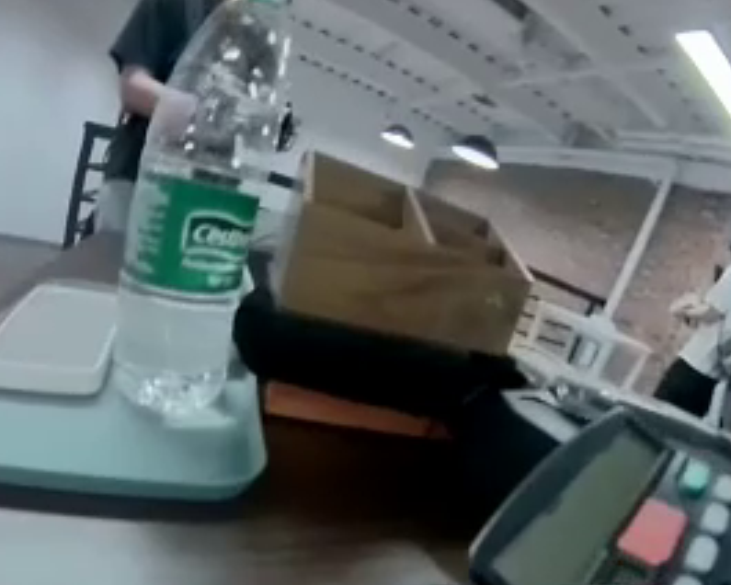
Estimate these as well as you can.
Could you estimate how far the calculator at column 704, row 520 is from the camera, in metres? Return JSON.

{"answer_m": 0.09}

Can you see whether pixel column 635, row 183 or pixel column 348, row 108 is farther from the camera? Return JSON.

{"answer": "pixel column 348, row 108"}

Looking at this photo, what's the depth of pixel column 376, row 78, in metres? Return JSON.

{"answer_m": 5.56}

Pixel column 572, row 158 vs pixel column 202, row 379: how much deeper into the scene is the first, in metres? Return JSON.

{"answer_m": 4.18}

